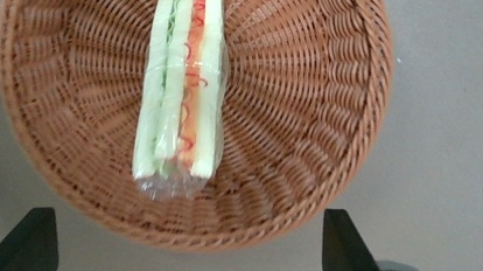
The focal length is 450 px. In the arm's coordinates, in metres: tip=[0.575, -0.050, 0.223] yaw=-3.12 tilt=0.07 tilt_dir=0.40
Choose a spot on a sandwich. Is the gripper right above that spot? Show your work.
Sandwich: at (184, 91)
Spot straight below the gripper: (221, 109)
Error right in the picture ~ -0.023 m
Error up in the picture ~ 0.013 m
Picture right, in the arm's axes = (cos(yaw), sin(yaw)) = (cos(-3.12), sin(-3.12)) = (-1.000, -0.022)
Picture up, in the arm's axes = (-sin(yaw), cos(yaw)) = (0.022, -1.000)
Move = error right * picture right + error up * picture up = -0.023 * (-1.000, -0.022) + 0.013 * (0.022, -1.000) = (0.023, -0.012) m
New position = tip + move = (0.575, -0.050) + (0.023, -0.012) = (0.598, -0.062) m
Distance to move = sqrt(0.023**2 + (-0.012)**2) = 0.026 m
Lined up (within 0.02 m)? 0.026 >= 0.02, so no
